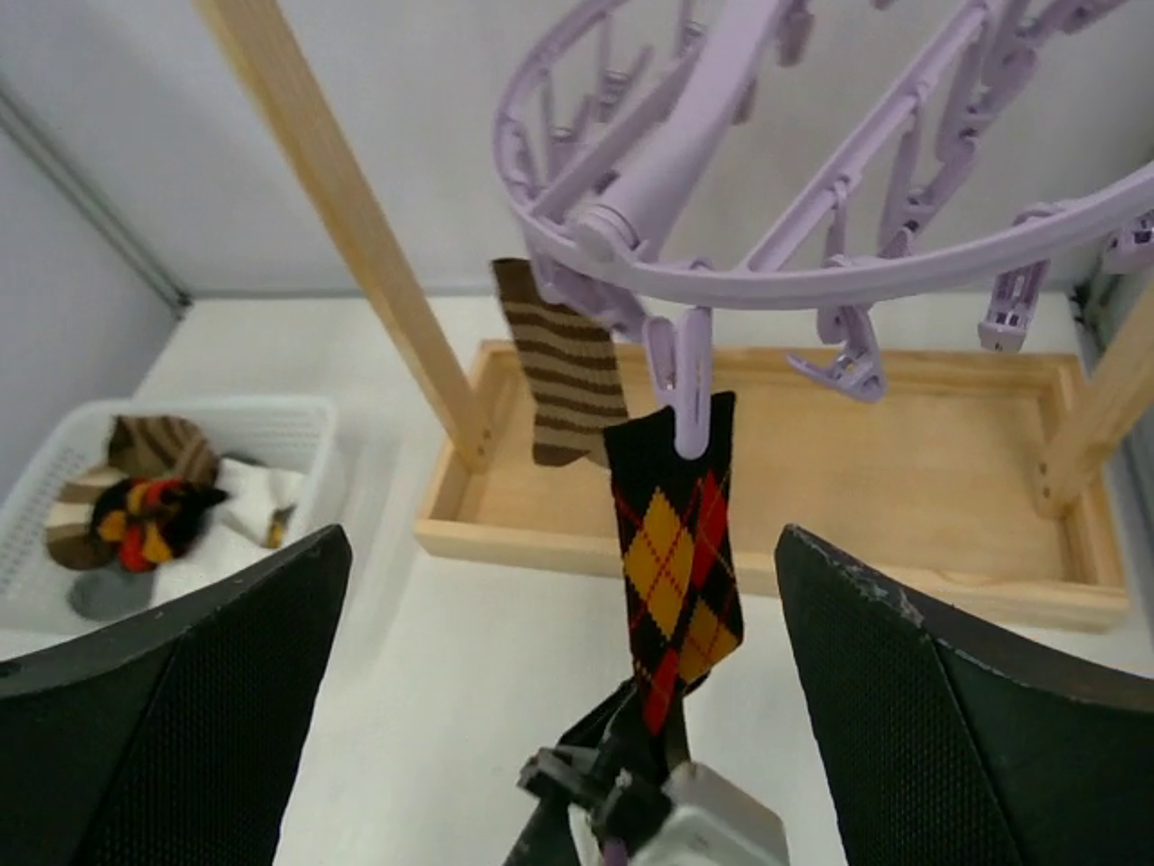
Would a person carrying the wooden rack at (1007,540) over to the sock at (567,352) have to move it toward the right or the left side of the photo? left
In the camera's frame, what displacement brings the clip at (678,350) to where the wooden rack at (1007,540) is? Give left/right, up/down and forward/back. Report lengths in centimetres. A rough figure will do. 32 cm to the right / 12 cm down / 31 cm forward
i need to know: does the clip at (678,350) go farther from the camera or closer to the camera when it's moved to the sock at (567,352)? farther
vertically in the picture, does the wooden rack at (1007,540) go down or up to reach the sock at (567,352)? up
